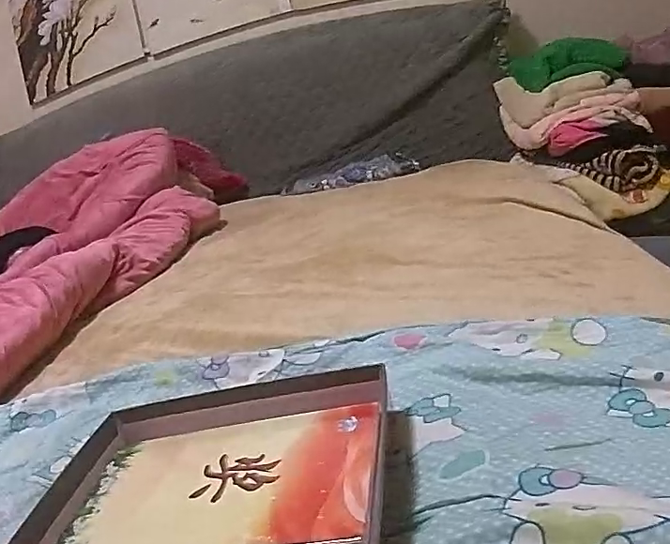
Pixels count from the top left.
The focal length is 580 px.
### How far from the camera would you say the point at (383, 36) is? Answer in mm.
1958 millimetres.

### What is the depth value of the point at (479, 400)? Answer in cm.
Roughly 38 centimetres.

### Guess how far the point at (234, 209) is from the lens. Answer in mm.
Maybe 1878 millimetres.

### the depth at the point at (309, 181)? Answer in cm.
I'd say 191 centimetres.

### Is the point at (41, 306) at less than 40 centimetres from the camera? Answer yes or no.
No

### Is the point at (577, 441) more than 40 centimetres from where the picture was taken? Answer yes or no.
No

